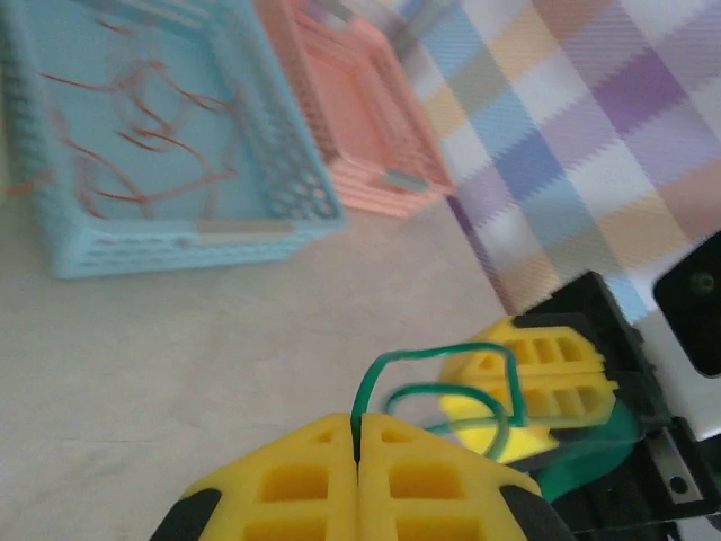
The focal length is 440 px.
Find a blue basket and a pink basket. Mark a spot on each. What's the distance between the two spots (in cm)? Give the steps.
Blue basket: pixel (282, 205), depth ≈ 41.6 cm
Pink basket: pixel (366, 121), depth ≈ 66.2 cm
Offset in the image plane ≈ 18.5 cm
Depth offset = 66.2 - 41.6 = 24.6 cm
Straight-line distance = sqrt(offset in the image plane^2 + depth offset^2) = sqrt(18.5^2 + 24.6^2) = 30.8 cm
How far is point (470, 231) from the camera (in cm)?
79.7
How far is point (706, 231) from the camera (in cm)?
58.5
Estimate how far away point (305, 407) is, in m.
0.360
